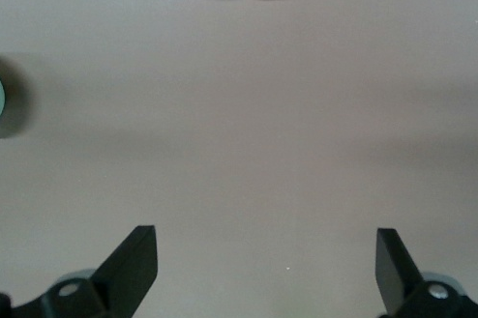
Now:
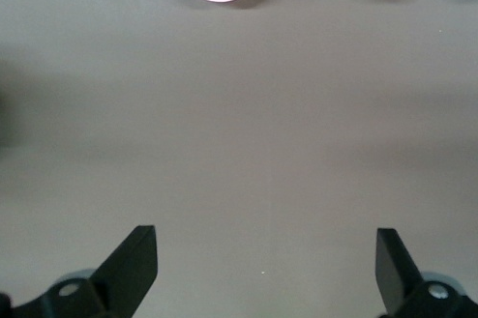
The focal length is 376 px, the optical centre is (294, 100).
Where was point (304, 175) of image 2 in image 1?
[331, 170]
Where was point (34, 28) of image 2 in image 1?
[61, 21]
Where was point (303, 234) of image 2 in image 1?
[329, 230]
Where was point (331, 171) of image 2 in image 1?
[359, 167]
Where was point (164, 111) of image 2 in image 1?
[190, 104]
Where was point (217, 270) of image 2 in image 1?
[242, 264]
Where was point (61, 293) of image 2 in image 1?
on the gripper
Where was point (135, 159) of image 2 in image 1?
[161, 153]
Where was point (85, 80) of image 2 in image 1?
[112, 73]
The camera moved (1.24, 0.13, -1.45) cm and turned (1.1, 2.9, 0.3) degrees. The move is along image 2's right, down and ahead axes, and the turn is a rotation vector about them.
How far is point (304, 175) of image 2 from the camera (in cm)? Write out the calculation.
In image 1: (331, 170)
Lens distortion: small
With the camera's turn undone = (331, 170) rotated by (-1.1, -2.9, -0.3) degrees = (312, 177)
Disparity in x = 312 - 304 = 8 px, too small to triangulate
Depth: about 58.1 cm
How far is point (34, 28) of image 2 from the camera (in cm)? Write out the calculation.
In image 1: (61, 21)
Lens distortion: small
With the camera's turn undone = (61, 21) rotated by (-1.1, -2.9, -0.3) degrees = (34, 27)
Disparity in y = 27 - 28 = -1 px, too small to triangulate
Depth: about 53.5 cm
